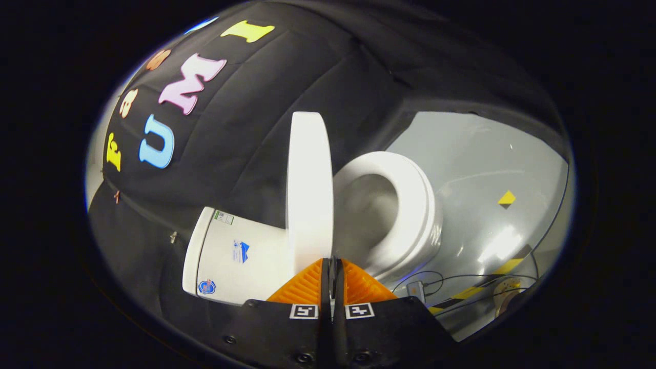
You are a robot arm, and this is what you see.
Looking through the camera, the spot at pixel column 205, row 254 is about 31cm away.
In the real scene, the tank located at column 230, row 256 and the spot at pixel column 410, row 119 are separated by 111cm, point to point.
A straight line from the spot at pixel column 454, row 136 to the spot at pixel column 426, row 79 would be 37cm long.
